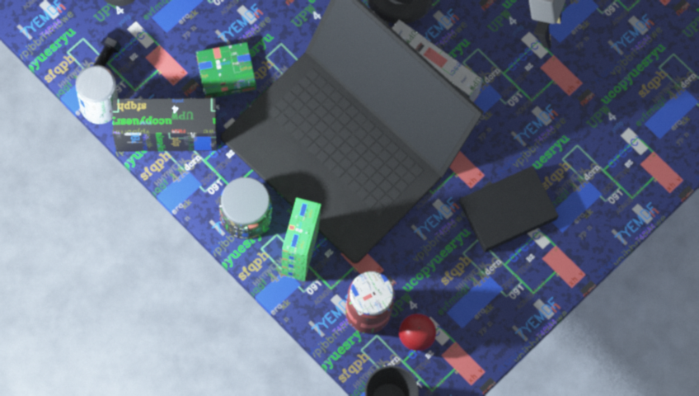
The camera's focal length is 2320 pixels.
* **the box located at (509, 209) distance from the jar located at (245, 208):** 0.5m
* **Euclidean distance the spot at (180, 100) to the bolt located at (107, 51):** 0.2m
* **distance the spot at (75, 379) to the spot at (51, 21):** 1.0m
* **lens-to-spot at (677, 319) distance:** 4.9m
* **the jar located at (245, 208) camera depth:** 3.9m
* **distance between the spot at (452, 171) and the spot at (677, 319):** 1.1m
